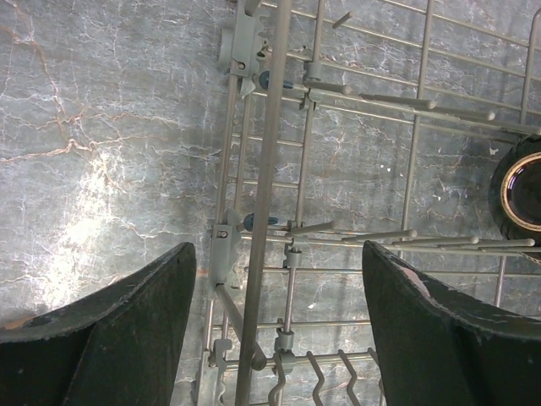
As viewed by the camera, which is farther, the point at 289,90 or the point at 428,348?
the point at 289,90

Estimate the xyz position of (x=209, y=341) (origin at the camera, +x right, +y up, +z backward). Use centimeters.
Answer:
(-4.6, -10.4, -27.6)

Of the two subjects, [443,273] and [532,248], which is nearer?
[532,248]

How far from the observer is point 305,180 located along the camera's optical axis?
11.34 inches

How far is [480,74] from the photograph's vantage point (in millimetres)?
329

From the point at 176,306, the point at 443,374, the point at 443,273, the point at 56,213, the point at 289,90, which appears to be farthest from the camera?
the point at 443,273

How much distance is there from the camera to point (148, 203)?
0.842 feet

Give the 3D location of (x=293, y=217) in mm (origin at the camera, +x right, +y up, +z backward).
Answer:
(18, -12, -289)

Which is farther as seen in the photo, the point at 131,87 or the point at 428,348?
the point at 131,87

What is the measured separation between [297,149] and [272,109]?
0.572ft

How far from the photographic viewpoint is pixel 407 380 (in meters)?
0.09

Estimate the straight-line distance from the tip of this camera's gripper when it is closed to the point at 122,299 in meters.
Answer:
0.07

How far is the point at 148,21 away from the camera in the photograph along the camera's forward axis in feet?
0.81

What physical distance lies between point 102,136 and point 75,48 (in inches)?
2.24

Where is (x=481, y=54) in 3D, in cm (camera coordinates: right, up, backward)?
(19.4, 13.7, -32.8)

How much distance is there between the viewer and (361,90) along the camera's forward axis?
0.970ft

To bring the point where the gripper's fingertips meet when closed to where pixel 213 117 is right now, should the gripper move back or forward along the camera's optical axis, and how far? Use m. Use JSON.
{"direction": "forward", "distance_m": 0.115}

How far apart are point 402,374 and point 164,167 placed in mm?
207

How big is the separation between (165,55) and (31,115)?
92 millimetres

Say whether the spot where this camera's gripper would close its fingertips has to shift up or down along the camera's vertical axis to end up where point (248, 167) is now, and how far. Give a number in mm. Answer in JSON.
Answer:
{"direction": "up", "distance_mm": 46}

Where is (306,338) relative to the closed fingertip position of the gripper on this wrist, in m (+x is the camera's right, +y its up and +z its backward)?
(0.027, -0.094, -0.153)

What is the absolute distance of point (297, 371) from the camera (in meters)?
0.30

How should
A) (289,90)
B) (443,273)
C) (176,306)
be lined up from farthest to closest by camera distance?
1. (443,273)
2. (289,90)
3. (176,306)

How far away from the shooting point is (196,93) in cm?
25.9

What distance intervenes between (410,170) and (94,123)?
0.25m

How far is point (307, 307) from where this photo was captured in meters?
0.30

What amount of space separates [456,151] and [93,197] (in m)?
0.30
